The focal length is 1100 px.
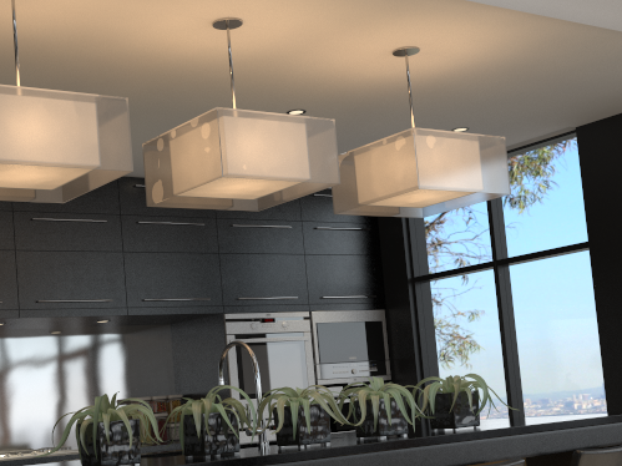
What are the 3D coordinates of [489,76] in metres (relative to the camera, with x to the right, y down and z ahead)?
(0.87, -0.76, 5.53)

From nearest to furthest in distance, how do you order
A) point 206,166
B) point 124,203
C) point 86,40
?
point 206,166, point 86,40, point 124,203

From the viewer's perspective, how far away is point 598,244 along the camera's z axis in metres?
6.64

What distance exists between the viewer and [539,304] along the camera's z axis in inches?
280

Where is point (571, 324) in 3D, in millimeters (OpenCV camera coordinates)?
(1605, 571, 6902)

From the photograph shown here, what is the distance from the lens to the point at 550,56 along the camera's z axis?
5300 millimetres

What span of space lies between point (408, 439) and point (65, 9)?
2.00m

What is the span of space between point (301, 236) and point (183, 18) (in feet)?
11.6

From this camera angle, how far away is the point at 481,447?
13.3 ft

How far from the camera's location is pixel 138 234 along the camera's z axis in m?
6.89

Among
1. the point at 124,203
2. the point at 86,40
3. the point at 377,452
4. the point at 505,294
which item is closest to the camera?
the point at 377,452

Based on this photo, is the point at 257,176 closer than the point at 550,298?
Yes

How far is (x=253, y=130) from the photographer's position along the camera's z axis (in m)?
4.03

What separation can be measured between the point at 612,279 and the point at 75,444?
3.53 metres

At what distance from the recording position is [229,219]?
735cm

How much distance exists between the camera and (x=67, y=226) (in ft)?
21.6

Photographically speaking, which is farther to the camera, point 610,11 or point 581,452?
point 610,11

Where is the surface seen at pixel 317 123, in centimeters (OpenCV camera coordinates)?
(2, -41, 423)

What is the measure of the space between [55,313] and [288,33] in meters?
2.67

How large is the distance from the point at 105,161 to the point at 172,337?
418 centimetres

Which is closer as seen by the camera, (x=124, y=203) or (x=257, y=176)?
(x=257, y=176)

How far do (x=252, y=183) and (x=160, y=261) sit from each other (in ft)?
9.34

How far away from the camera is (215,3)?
417cm
